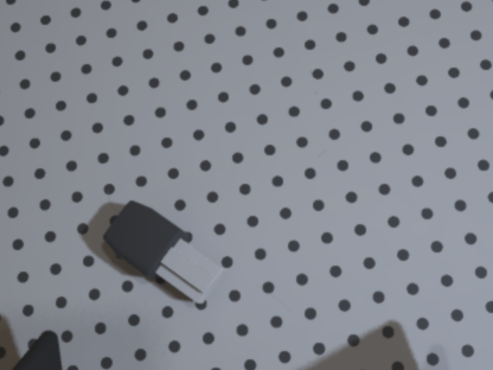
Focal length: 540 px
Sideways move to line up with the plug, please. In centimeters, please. left: 3.1
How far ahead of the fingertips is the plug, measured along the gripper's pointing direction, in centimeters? 2.3
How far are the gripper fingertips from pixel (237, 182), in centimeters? 5.8
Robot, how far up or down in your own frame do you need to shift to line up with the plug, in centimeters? up: 2.0
